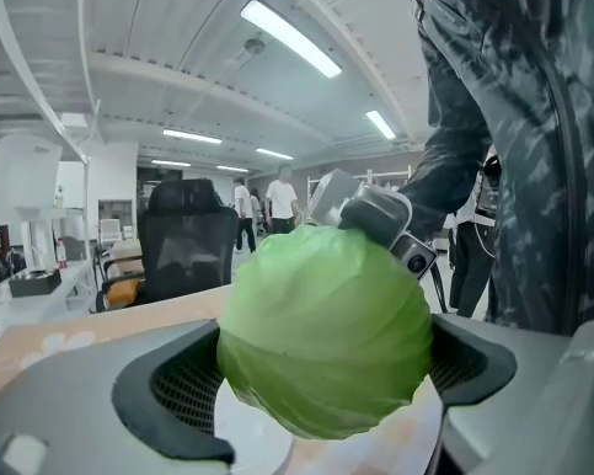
the office chair at (186,235) distance from lens: 85 cm
estimated 3D distance, the office chair at (186,235) to the spot at pixel (159,316): 55 cm
greater camera distance (the spot at pixel (300,62), the spot at pixel (376,142)): The spot at pixel (376,142)
